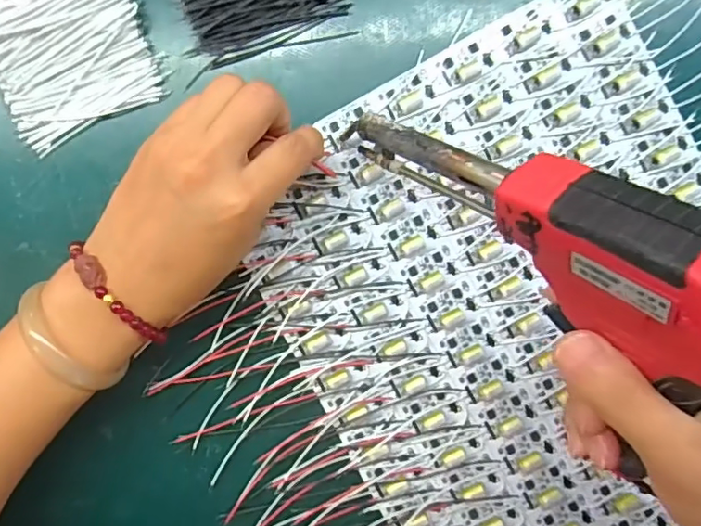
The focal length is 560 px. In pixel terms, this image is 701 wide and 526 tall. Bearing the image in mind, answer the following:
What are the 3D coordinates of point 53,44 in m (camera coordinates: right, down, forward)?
(-0.158, -0.116, 0.280)

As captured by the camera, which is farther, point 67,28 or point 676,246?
point 67,28

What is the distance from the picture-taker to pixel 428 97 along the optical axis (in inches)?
12.26

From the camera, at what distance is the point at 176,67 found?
0.982 ft

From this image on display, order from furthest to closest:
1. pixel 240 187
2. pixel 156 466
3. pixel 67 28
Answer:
pixel 156 466 > pixel 67 28 > pixel 240 187

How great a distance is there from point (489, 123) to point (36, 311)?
249mm

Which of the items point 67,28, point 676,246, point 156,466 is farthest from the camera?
point 156,466

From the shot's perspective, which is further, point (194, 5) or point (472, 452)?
point (472, 452)

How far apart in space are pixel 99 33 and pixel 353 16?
13.7cm

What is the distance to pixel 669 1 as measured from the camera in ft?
1.044

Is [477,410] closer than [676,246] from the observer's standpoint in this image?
No

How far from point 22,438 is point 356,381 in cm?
16.9

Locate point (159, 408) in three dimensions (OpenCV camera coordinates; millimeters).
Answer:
(-108, 82, 305)

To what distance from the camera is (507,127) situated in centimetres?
31.5

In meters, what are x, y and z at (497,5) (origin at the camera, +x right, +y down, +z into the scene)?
(0.077, -0.139, 0.312)

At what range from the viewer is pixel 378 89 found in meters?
0.309

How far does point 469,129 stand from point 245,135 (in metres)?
0.132

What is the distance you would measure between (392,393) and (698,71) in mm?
238

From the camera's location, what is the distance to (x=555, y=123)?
0.315 meters

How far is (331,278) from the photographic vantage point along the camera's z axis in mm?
311

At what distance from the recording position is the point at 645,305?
0.184m

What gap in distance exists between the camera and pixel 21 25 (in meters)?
0.275
